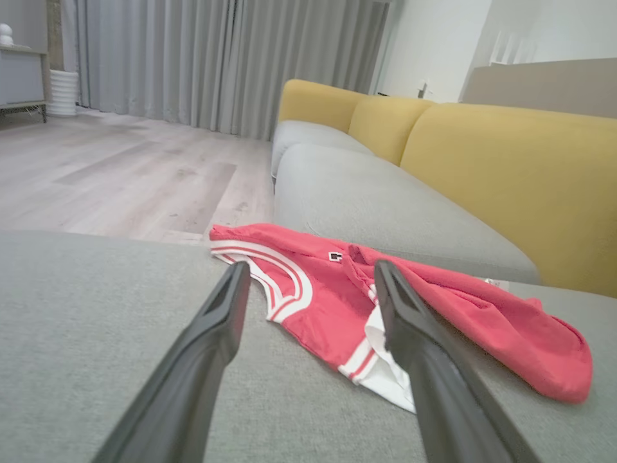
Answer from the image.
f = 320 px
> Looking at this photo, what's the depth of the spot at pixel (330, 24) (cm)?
Roughly 317.6 cm.
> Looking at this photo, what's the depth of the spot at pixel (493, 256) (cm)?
Roughly 65.8 cm.
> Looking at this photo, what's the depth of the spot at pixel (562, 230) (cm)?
Roughly 69.8 cm.
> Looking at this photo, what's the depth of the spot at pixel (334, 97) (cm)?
Roughly 260.7 cm.
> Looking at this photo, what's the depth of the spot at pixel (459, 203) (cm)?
Roughly 107.8 cm.
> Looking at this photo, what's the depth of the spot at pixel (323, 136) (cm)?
Roughly 191.3 cm.
